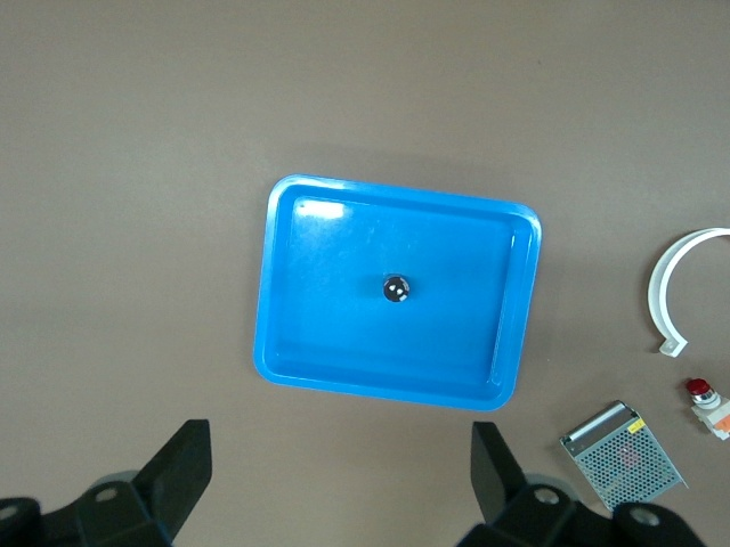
The side-to-side move that centers the gripper on the blue tray near x=445, y=347 is 11 centimetres right.
The blue tray near x=445, y=347 lies ahead of the gripper tips, along the gripper axis, by 42 centimetres.
